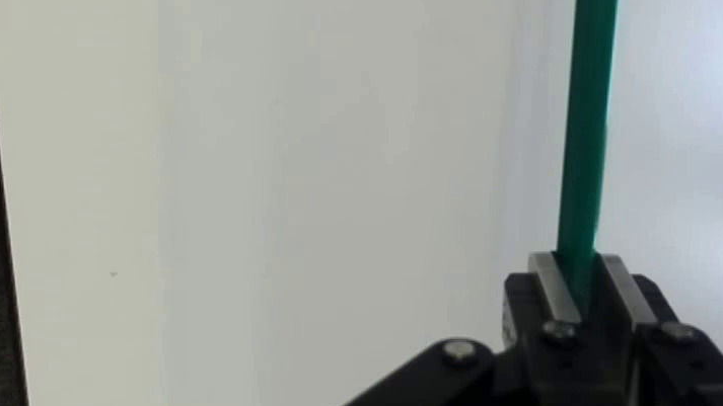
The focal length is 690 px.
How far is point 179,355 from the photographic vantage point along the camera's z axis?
0.45 meters

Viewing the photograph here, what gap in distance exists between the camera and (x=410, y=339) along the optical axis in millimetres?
564

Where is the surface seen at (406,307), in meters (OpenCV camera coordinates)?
(0.037, 0.084, 0.552)

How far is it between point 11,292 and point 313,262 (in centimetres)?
18.2

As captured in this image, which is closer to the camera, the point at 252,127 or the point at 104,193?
the point at 104,193

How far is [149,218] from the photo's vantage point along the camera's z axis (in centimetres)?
41.9

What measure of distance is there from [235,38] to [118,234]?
131 mm

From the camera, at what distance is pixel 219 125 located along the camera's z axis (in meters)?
0.43

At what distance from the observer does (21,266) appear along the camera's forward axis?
1.273 feet

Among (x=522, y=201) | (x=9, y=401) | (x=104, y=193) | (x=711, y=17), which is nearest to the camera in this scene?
(x=104, y=193)

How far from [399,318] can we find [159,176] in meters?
0.23

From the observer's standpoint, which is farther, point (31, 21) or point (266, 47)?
point (266, 47)

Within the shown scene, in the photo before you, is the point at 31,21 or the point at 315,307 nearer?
the point at 31,21

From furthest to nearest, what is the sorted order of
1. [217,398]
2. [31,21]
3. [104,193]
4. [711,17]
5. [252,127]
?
[711,17], [217,398], [252,127], [104,193], [31,21]

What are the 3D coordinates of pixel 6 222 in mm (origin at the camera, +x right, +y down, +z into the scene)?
(-180, 10, 379)

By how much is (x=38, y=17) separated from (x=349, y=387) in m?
0.33

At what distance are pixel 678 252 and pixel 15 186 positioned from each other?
660mm

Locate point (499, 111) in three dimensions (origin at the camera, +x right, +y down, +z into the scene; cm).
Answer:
(11.1, -7.3, 54.8)

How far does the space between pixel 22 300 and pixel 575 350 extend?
0.35 m

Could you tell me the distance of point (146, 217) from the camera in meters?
0.42

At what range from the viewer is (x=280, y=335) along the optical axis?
0.49 metres

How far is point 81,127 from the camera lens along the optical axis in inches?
15.19

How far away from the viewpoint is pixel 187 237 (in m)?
0.43
